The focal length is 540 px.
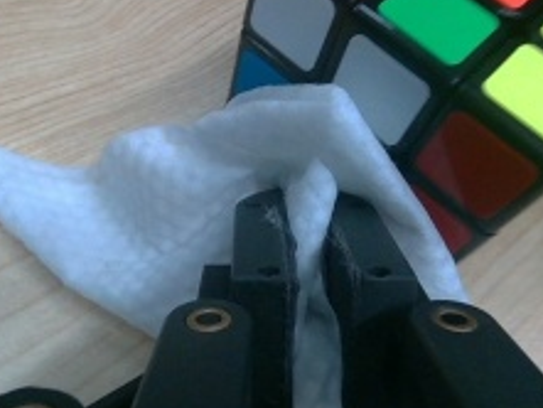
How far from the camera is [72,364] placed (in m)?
0.10

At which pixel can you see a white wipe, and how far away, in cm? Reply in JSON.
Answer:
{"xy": [222, 188], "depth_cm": 9.8}

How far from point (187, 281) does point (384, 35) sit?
53 mm

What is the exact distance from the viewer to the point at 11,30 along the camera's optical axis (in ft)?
0.43

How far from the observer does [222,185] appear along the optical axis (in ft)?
0.32

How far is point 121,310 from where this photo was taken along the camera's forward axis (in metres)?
0.10

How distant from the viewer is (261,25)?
0.09 metres

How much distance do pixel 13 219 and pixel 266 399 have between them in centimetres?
6.2

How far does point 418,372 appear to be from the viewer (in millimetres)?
65

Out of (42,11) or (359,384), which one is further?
(42,11)

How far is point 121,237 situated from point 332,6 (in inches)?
2.15

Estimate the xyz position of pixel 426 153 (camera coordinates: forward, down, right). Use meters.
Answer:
(0.086, -0.008, 0.025)

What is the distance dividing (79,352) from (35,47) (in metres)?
0.08

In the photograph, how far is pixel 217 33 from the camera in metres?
0.15

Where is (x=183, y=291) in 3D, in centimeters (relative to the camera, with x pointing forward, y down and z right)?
(9.6, 1.6, -1.6)

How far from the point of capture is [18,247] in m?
0.10

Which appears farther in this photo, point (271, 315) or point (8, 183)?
point (8, 183)
